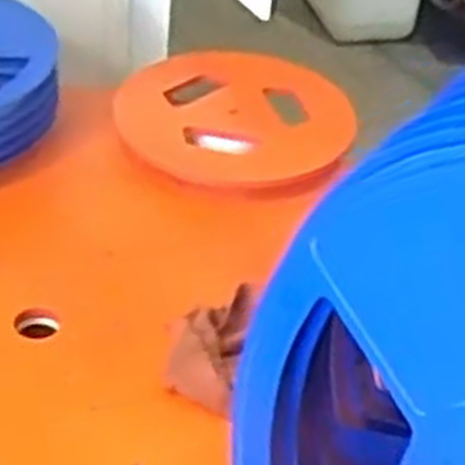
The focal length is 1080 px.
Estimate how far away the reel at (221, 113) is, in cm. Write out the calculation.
Edges: (112, 106), (356, 137)
Actual size: about 27.3 cm
Apparent size = sqrt((356 - 112)^2 + (137 - 106)^2) = 246 px
Distance from the camera = focal length * actual size / apparent size = 1080 * 27.3 / 246 = 119.9 cm
